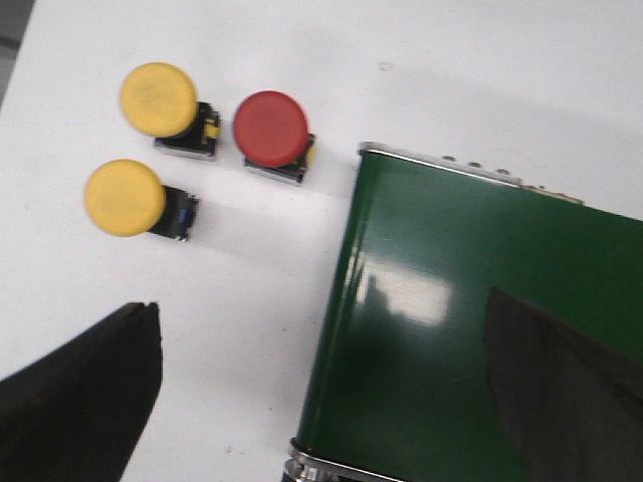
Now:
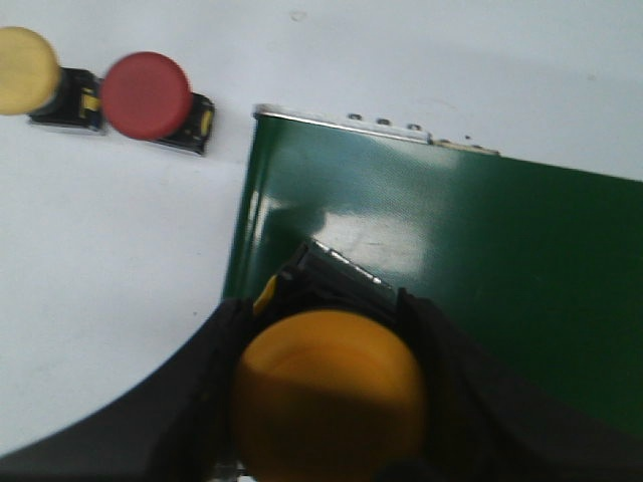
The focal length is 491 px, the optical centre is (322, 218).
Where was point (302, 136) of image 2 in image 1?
[404, 174]
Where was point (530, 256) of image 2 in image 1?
[609, 300]
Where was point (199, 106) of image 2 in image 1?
[308, 142]
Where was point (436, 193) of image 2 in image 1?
[523, 234]
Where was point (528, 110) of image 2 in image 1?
[601, 166]
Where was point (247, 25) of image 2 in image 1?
[346, 73]
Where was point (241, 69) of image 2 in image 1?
[338, 111]
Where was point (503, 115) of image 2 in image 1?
[577, 169]
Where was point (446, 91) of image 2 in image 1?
[524, 143]
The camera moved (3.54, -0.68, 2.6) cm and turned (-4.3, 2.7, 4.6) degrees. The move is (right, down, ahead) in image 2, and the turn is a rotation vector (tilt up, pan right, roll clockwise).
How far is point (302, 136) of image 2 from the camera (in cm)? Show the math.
Match in image 1: (404, 174)
Lens distortion: small
With the camera's turn undone = (404, 174) rotated by (4.3, -2.7, -4.6) degrees = (376, 131)
Shift in x = 376 - 302 = 74 px
Pixels from centre = 376 - 322 = 54 px
Depth = (focal length · move right - pixels from centre · move ahead) / shift = (491 · 3.54 - 54 · 2.6) / 74 = (1738.14 - 140.4) / 74 = 1597.74 / 74 = 21.6 cm
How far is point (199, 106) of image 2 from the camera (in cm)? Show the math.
Match in image 1: (308, 142)
Lens distortion: small
With the camera's turn undone = (308, 142) rotated by (4.3, -2.7, -4.6) degrees = (277, 106)
Shift in x = 277 - 199 = 78 px
Pixels from centre = 277 - 322 = -45 px
Depth = (focal length · move right - pixels from centre · move ahead) / shift = (491 · 3.54 - (-45) · 2.6) / 78 = (1738.14 - (-117)) / 78 = 1855.14 / 78 = 23.8 cm
